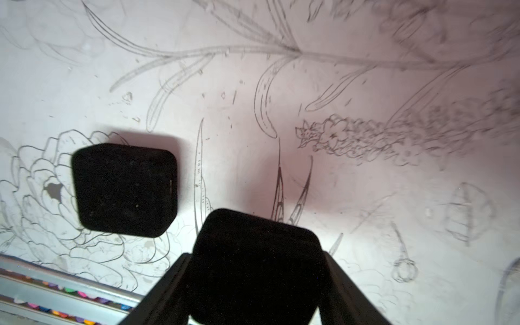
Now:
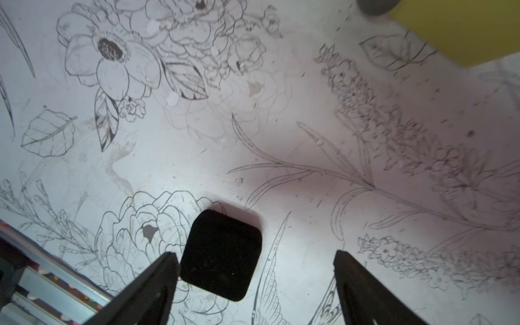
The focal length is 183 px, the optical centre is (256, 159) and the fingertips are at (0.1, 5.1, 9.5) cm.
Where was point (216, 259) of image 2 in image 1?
[111, 194]
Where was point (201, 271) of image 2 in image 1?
[101, 213]
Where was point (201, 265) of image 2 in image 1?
[98, 206]
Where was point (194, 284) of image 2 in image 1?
[104, 231]
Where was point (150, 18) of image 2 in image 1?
out of view
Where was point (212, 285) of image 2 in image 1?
[121, 226]
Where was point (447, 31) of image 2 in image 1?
out of view
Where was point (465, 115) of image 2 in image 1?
out of view
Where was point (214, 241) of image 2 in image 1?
[102, 174]
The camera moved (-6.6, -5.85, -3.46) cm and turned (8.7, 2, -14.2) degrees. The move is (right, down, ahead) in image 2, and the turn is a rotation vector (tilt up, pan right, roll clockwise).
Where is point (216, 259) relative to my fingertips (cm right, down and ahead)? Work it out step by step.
In image 1: (111, 194)
Lens distortion: small
With the camera's turn undone = (111, 194) rotated by (-8.7, -2, 14.2) degrees = (88, 185)
Disparity in x = 88 - 216 = -128 px
Pixels from centre = 88 - 256 = -168 px
Depth = (focal length * move right - pixels from centre * move ahead) / disparity = (183 * (-6.6) - (-168) * (-3.46)) / (-128) = (-1207.8 - 581.28) / (-128) = -1789.08 / (-128) = 14.0 cm
Right of the camera ≈ -3.0 cm
Down from the camera ≈ 7.2 cm
Offset = (right, down, depth) - fingertips = (-3.0, 7.2, 14.0) - (0.1, 5.1, 9.5) = (-3.1, 2.1, 4.5) cm
Between the fingers? no
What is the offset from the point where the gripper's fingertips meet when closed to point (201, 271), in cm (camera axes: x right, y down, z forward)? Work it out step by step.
In image 1: (101, 213)
Lens distortion: small
With the camera's turn undone = (101, 213) rotated by (-8.7, -2, 14.2) degrees = (70, 202)
Disparity in x = 70 - 201 = -131 px
Pixels from centre = 70 - 256 = -186 px
Depth = (focal length * move right - pixels from centre * move ahead) / disparity = (183 * (-6.6) - (-186) * (-3.46)) / (-131) = (-1207.8 - 643.56) / (-131) = -1851.36 / (-131) = 14.1 cm
Right of the camera ≈ -4.2 cm
Down from the camera ≈ 8.1 cm
Offset = (right, down, depth) - fingertips = (-4.2, 8.1, 14.1) - (0.1, 5.1, 9.5) = (-4.3, 3.0, 4.6) cm
Between the fingers? no
